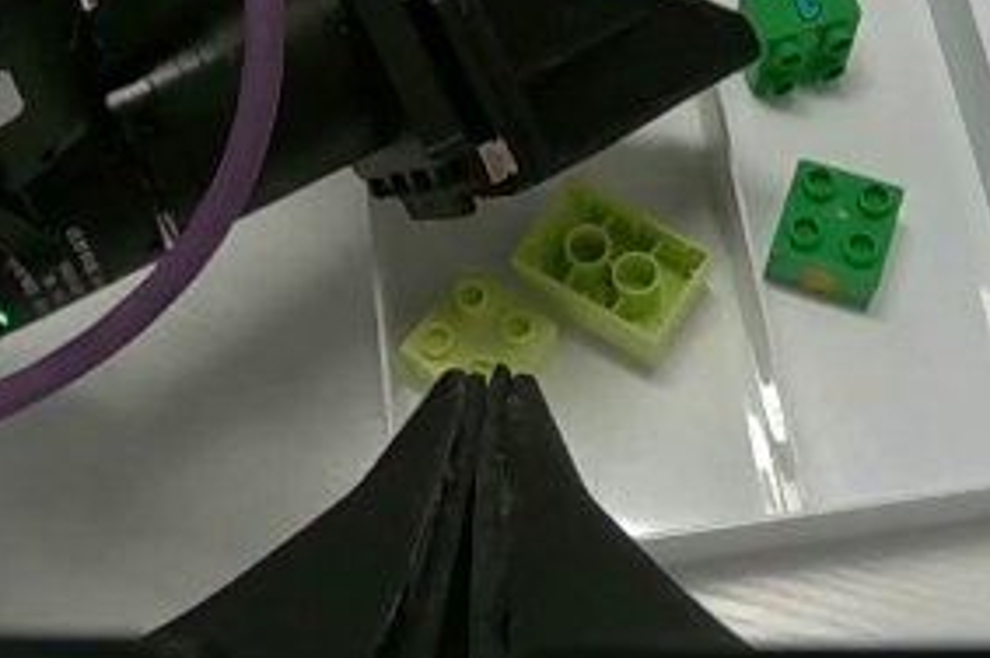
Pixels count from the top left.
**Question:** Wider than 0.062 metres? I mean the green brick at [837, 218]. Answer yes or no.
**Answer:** no

